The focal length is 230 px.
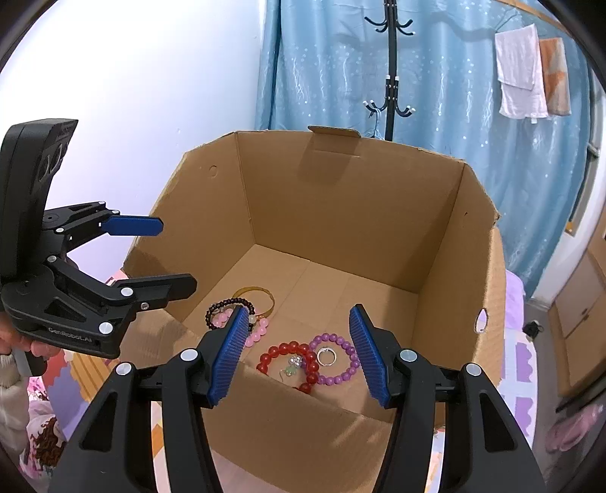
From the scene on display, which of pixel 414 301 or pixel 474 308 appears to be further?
pixel 414 301

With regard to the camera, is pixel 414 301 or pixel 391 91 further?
pixel 391 91

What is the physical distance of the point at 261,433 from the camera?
0.411 feet

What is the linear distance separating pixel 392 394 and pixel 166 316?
7.24 inches

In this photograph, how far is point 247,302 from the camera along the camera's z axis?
12.23 inches

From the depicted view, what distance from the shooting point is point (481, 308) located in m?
0.103

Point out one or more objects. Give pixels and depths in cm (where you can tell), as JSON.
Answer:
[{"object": "silver ring", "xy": [327, 357]}, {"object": "pink bead bracelet", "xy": [260, 330]}, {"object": "black coat stand", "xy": [390, 76], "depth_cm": 61.8}, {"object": "small charm", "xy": [290, 370], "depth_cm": 25.0}, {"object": "purple bead bracelet", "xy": [341, 376]}, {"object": "red bead bracelet", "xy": [282, 351]}]

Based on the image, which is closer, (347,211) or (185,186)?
(185,186)

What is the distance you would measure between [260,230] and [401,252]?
235mm

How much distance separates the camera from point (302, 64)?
882mm

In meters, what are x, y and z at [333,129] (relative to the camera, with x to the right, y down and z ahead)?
(0.041, -0.139, 0.231)

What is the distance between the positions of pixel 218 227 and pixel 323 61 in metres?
1.078

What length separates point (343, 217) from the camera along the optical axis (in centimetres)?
30.8

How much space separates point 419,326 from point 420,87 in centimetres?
106.2

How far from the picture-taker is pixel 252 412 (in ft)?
0.429

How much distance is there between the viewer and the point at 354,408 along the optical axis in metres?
0.208

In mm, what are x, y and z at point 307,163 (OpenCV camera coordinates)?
(13, -117, 284)

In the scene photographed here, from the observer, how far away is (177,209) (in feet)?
0.834
